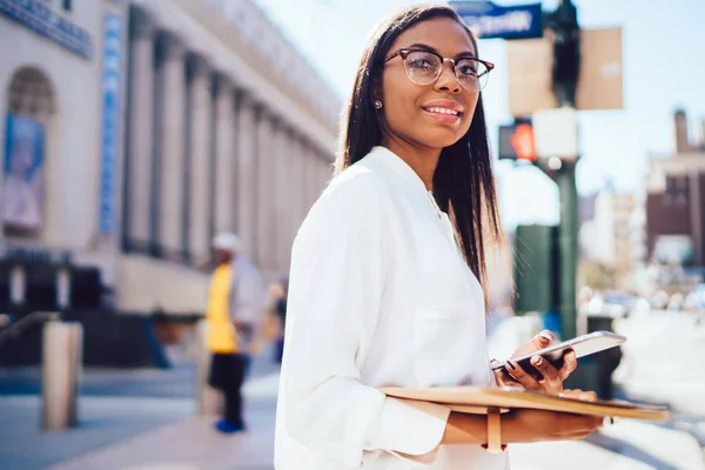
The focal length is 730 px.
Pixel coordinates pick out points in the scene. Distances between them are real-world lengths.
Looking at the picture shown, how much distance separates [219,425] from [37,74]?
12.8m

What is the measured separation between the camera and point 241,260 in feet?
25.1

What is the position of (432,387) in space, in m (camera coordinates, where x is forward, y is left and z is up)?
(1.17, -0.13, -0.24)

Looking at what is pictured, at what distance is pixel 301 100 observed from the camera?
43.7 m

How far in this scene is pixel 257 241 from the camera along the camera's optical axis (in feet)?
131

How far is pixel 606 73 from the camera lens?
22.8 ft

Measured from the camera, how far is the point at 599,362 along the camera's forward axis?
821cm

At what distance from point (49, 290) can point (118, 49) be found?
7.51 meters

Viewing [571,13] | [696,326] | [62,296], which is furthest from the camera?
[696,326]

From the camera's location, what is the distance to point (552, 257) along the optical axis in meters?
7.04

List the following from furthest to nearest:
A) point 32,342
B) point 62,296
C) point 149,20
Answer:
point 149,20 → point 62,296 → point 32,342

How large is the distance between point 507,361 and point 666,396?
30.9ft

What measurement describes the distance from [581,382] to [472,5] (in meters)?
3.98

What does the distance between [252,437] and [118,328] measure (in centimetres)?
747

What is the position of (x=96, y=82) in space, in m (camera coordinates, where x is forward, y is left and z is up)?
(20.27, 7.08, 4.22)

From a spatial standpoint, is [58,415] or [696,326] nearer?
[58,415]

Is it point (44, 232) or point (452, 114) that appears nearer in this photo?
point (452, 114)

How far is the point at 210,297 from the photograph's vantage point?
7645 millimetres

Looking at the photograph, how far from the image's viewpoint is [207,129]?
32250 mm

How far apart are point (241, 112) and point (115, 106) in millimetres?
16021

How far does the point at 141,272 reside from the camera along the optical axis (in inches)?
890

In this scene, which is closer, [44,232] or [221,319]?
[221,319]

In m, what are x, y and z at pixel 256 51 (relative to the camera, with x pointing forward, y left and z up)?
(34.53, 4.52, 8.68)
